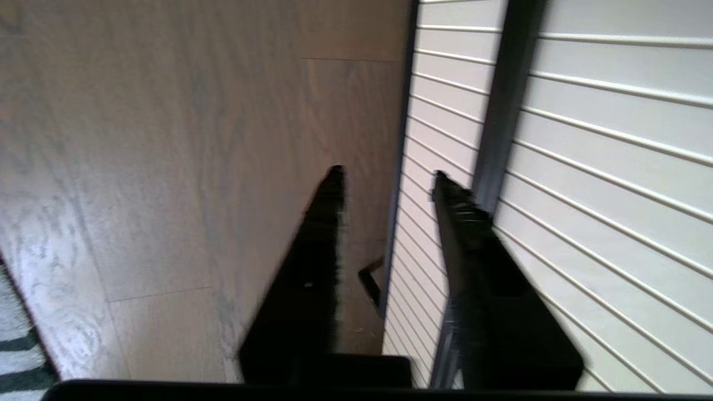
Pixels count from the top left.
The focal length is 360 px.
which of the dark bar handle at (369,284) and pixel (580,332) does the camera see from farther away The dark bar handle at (369,284) lies farther out.
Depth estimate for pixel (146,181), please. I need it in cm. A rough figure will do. Approximately 43 cm.
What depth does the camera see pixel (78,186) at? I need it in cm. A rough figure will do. 40 cm from the camera.
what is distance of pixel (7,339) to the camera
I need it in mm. Depth: 448 mm.
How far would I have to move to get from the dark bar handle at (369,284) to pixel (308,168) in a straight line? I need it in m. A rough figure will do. 0.22 m
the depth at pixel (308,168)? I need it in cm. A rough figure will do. Maybe 49 cm.
